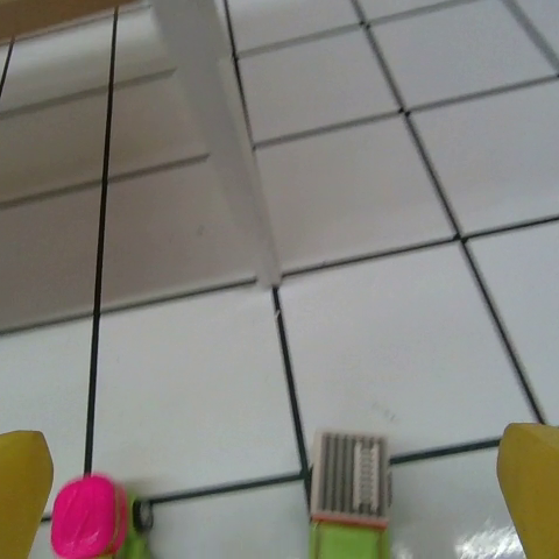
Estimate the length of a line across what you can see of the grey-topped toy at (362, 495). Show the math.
Real size ~ 2.7 cm
Edges: (311, 494), (390, 496)
Apparent size = sqrt((390 - 311)**2 + (496 - 494)**2) = 79 px
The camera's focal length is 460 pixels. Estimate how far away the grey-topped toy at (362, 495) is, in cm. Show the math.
Depth = focal length * real size / apparent size = 460 * 2.7 / 79 = 15.7 cm
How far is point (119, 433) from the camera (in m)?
0.218
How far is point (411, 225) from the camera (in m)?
0.247
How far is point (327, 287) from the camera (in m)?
0.237
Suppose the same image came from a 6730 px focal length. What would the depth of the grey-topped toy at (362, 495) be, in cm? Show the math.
Depth = focal length * real size / apparent size = 6730 * 2.7 / 79 = 230.0 cm
